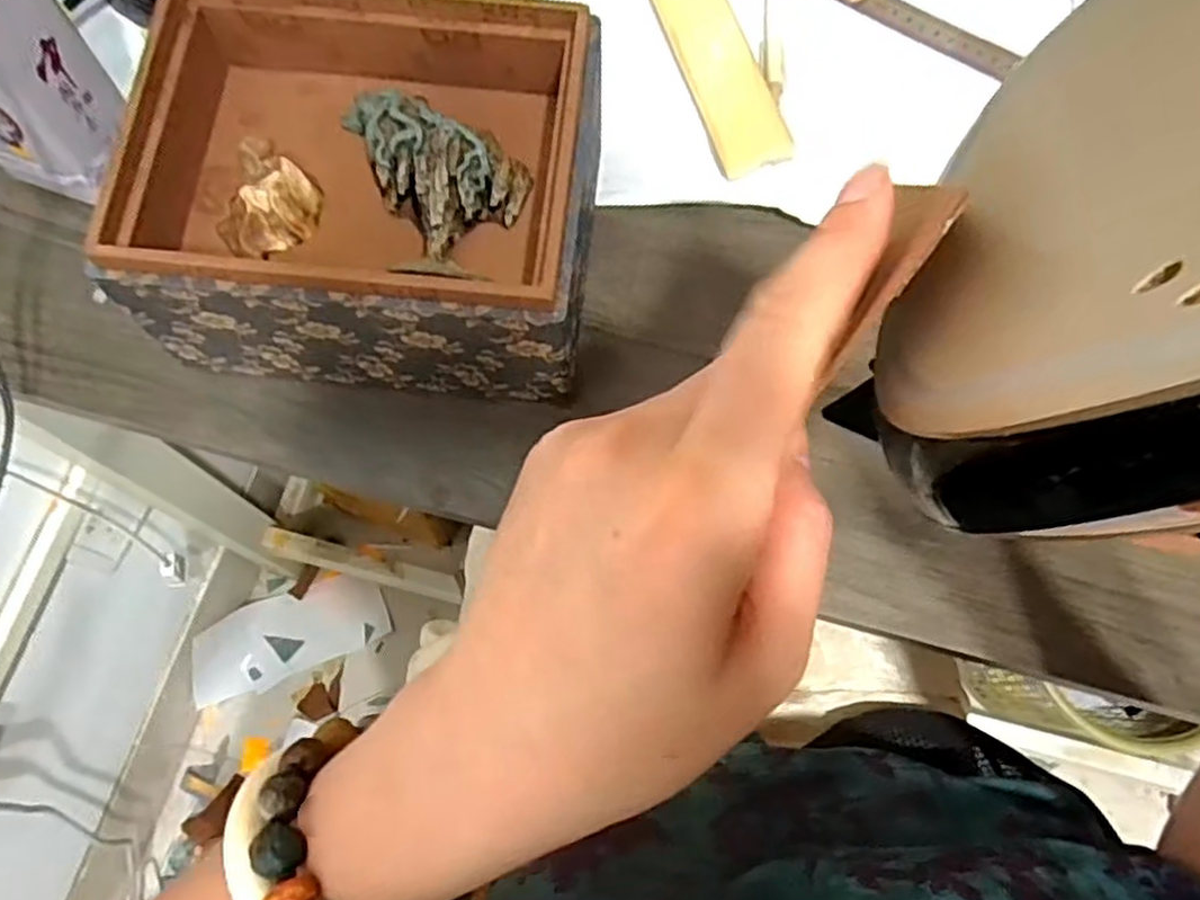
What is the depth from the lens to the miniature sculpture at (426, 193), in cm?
38.7
